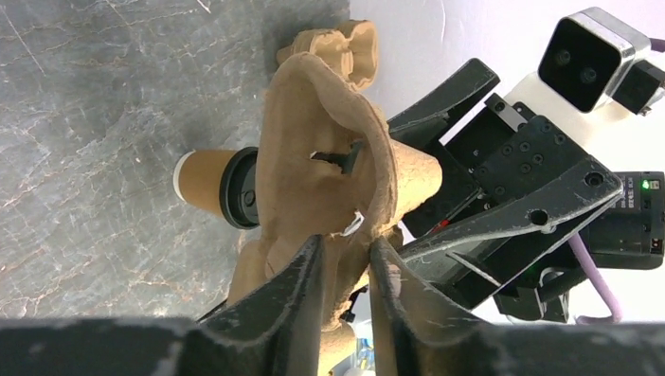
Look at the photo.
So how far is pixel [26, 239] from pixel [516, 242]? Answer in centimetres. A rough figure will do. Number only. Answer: 37
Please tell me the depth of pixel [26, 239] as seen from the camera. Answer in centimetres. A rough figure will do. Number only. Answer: 34
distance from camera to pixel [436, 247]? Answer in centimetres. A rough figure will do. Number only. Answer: 17
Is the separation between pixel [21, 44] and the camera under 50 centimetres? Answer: yes
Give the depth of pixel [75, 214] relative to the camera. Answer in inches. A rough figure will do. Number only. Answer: 15
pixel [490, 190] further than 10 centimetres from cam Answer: yes
